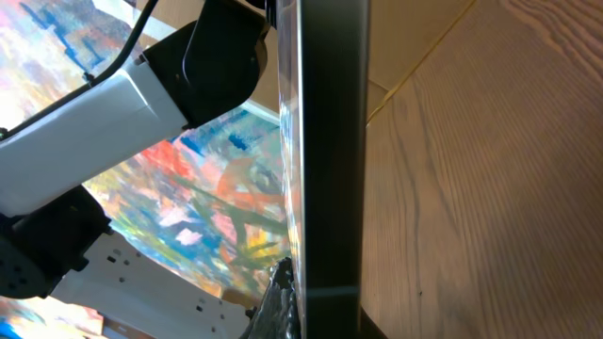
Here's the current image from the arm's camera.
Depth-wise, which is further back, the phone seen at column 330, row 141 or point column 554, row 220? Point column 554, row 220.
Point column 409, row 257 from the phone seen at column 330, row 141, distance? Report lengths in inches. 16.2 inches.
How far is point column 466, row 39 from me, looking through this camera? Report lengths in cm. 52.2 centimeters.
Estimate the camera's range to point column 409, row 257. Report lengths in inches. 16.0 inches.
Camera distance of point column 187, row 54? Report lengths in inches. 7.3 inches.
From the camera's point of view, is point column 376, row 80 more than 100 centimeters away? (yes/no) No.
